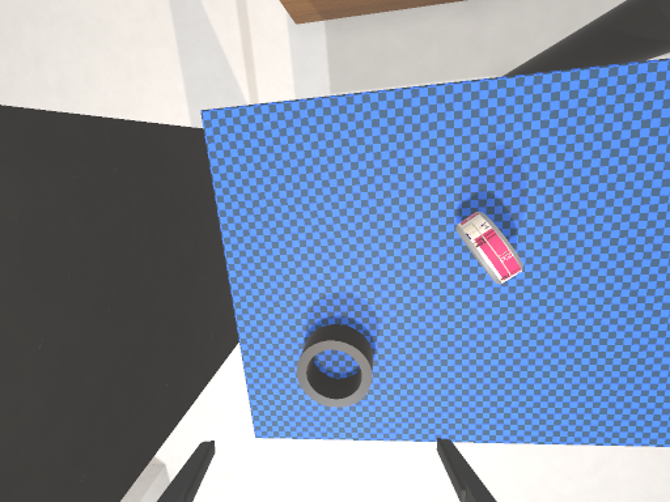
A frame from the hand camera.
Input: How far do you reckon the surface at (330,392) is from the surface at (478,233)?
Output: 298 mm
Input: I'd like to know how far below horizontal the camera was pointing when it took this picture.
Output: 73°
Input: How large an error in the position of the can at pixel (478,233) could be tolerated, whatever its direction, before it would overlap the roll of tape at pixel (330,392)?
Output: 188 mm
